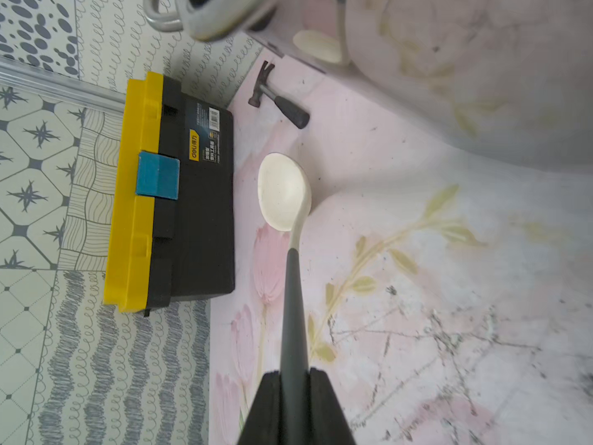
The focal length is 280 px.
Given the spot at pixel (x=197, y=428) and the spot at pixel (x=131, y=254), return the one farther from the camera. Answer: The spot at pixel (x=197, y=428).
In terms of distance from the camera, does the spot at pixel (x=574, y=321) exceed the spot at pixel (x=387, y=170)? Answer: No.
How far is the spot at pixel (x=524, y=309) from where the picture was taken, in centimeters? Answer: Around 14.8 centimeters.
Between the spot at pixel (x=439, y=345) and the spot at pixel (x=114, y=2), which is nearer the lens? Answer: The spot at pixel (x=439, y=345).
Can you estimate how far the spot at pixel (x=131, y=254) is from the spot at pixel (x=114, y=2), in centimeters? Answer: Around 35.8 centimeters.
